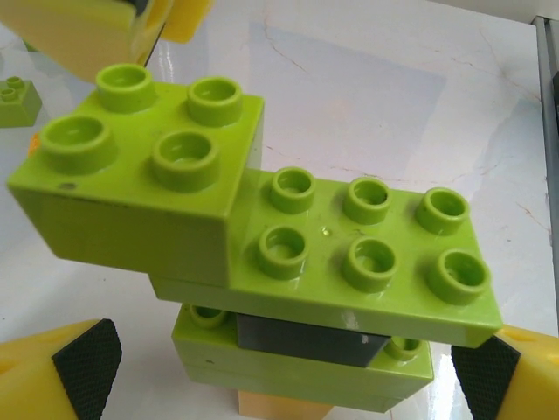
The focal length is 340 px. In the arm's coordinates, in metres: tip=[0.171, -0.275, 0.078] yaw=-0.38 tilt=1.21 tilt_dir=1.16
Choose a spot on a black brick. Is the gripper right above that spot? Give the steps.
Black brick: pixel (306, 337)
Spot straight below the gripper: (285, 337)
Gap right in the picture ≈ 0.002 m
Gap up in the picture ≈ -0.009 m
Picture right, in the arm's axes = (cos(yaw), sin(yaw)) = (cos(-0.38), sin(-0.38)) = (0.929, -0.371)
Picture up, in the arm's axes = (-sin(yaw), cos(yaw)) = (0.371, 0.929)
Move = gap right · picture right + gap up · picture up = 0.002 · (0.929, -0.371) + (-0.009) · (0.371, 0.929) = (-0.001, -0.009) m
Target = tip + move = (0.171, -0.275) + (-0.001, -0.009) = (0.170, -0.284) m
Length of the move = √((-0.001)² + (-0.009)²) = 0.009 m
Lined up (within 0.02 m)? 0.009 < 0.02, so yes
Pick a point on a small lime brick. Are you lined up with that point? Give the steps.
Small lime brick: pixel (18, 98)
Spot straight below the gripper: (285, 337)
Gap right in the picture ≈ -0.180 m
Gap up in the picture ≈ 0.179 m
Picture right, in the arm's axes = (cos(yaw), sin(yaw)) = (cos(-0.38), sin(-0.38)) = (0.929, -0.371)
Picture up, in the arm's axes = (-sin(yaw), cos(yaw)) = (0.371, 0.929)
Move = gap right · picture right + gap up · picture up = -0.180 · (0.929, -0.371) + 0.179 · (0.371, 0.929) = (-0.101, 0.233) m
Target = tip + move = (0.171, -0.275) + (-0.101, 0.233) = (0.070, -0.042) m
Length of the move = √((-0.101)² + 0.233²) = 0.254 m
Lined up (within 0.02 m)? 0.254 ≥ 0.02, so no
